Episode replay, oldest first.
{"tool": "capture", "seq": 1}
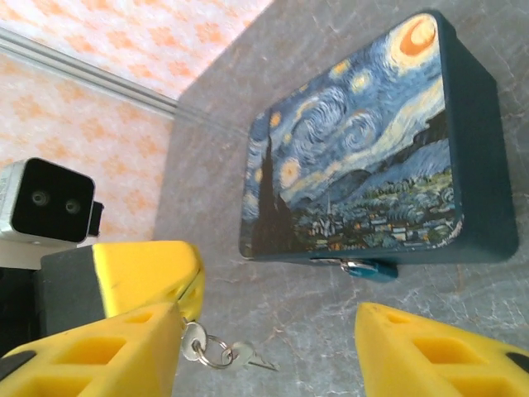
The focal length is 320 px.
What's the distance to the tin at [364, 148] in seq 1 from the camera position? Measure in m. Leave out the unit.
0.183
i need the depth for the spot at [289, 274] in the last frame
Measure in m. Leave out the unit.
0.320
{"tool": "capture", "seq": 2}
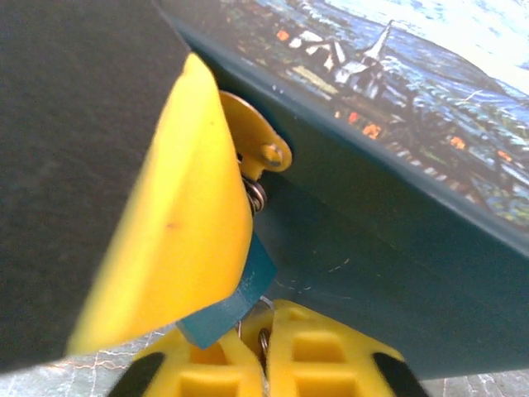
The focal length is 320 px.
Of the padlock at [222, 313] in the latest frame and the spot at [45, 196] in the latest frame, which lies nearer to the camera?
spot at [45, 196] in the latest frame
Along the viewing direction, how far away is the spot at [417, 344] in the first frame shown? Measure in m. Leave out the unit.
0.070
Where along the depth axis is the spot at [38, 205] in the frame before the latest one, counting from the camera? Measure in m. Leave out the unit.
0.168
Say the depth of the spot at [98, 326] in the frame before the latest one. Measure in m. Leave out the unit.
0.075
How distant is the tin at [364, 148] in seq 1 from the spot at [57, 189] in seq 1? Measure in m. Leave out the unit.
0.173
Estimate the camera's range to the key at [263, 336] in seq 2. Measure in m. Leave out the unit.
0.071
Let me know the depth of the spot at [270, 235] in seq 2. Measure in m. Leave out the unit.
0.090
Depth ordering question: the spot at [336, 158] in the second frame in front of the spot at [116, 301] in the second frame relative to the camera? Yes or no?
No.
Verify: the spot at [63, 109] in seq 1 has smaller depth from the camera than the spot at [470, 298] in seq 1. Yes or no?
No.
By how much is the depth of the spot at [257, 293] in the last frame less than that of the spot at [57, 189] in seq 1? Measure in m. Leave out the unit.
0.104
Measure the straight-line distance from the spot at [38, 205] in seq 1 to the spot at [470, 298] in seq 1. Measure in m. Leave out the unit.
0.247
